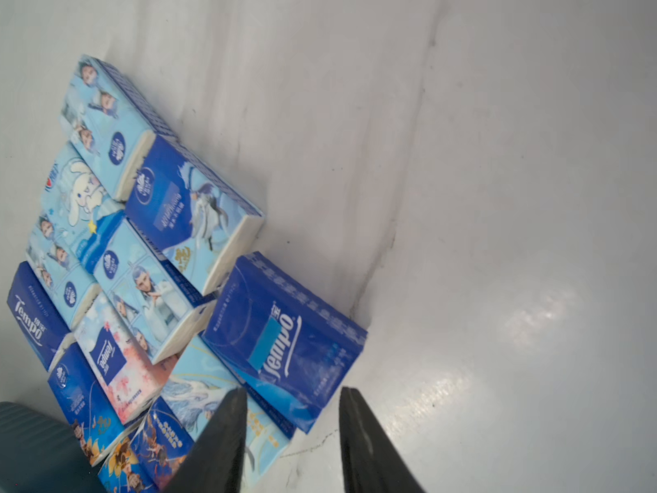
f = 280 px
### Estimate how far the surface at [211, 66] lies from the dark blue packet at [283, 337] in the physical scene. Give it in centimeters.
15.3 centimeters.

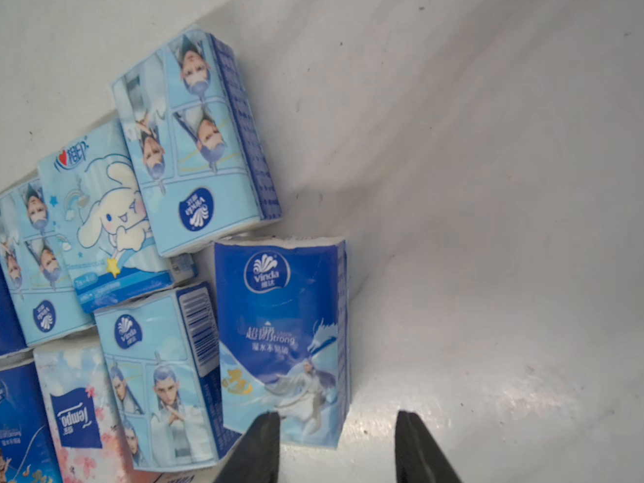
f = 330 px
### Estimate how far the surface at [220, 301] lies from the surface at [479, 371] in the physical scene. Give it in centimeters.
10.3 centimeters.

